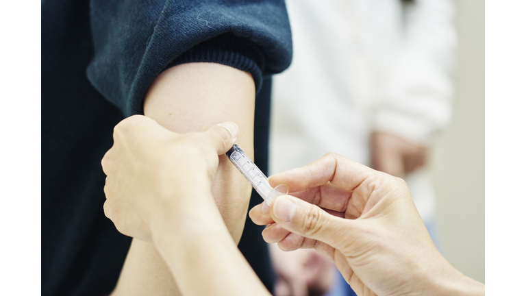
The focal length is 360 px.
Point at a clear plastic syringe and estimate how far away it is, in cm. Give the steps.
Pixel: (255, 175)
Edge pixels: (229, 150), (277, 196)
Size in pixels = √((277 - 229)² + (196 - 150)²) = 66 px
Actual size ≈ 5.2 cm
Distance = focal length × actual size / size in pixels = 360 × 5.2 / 66 = 28.4 cm
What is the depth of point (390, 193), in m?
0.32
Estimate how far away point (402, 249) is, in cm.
29.0
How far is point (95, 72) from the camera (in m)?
0.32
